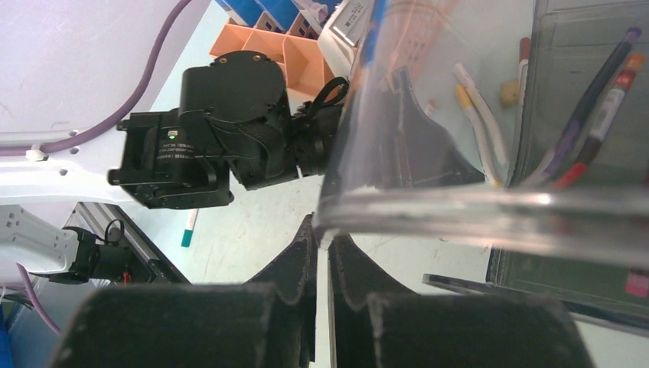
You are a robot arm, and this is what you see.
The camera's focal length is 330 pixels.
Q1. Of the spot at pixel [443, 280] and the spot at pixel [38, 119], which sits deeper in the scene? Reply in plain English.
A1. That would be the spot at pixel [38, 119].

Q2. How far from the camera would you say the spot at pixel [239, 225] is, in centimeters? Reply in plain English.
A2. Somewhere near 53.4 centimeters.

Q3. how far away is the spot at pixel [220, 38] from the camera in this shot
I need it in centimeters. Reply in plain English.
A3. It's roughly 56.4 centimeters from the lens.

Q4. For this image, is the camera closer to the spot at pixel [265, 92] or not, when compared with the spot at pixel [27, 24]?
A4. Yes.

Q5. Estimate how far from the lens the spot at pixel [82, 182] is. I need it in centimeters. Reply in plain English.
A5. Roughly 25.1 centimeters.

Q6. Between the spot at pixel [265, 92] and the spot at pixel [443, 280], how far is it, in centimeters? Reply in plain English.
A6. That's roughly 28.1 centimeters.

